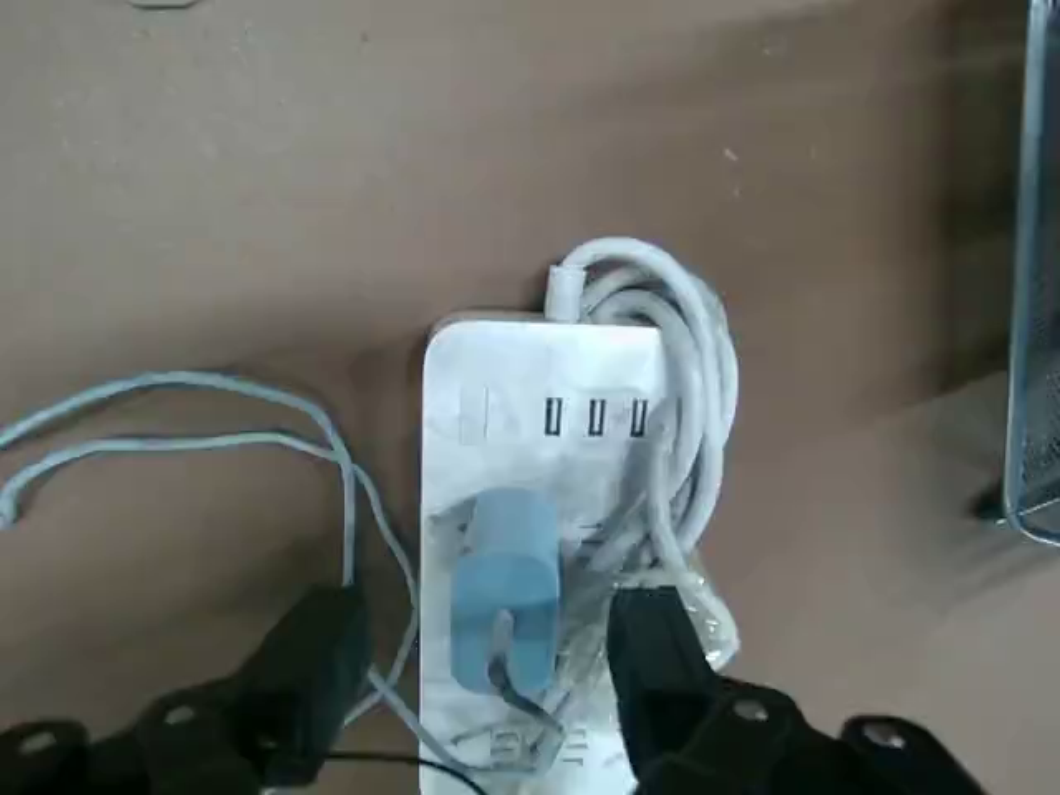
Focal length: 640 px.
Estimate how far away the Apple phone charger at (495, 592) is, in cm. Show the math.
Real span ≈ 2.7 cm
Endpoints: (451, 592), (560, 592)
Span in pixels = 560 - 451 = 109 px
Distance from the camera = focal length × real span / span in pixels = 640 × 2.7 / 109 = 15.9 cm
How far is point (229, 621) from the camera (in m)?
0.213
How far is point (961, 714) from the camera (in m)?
0.387
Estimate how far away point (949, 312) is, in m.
0.299
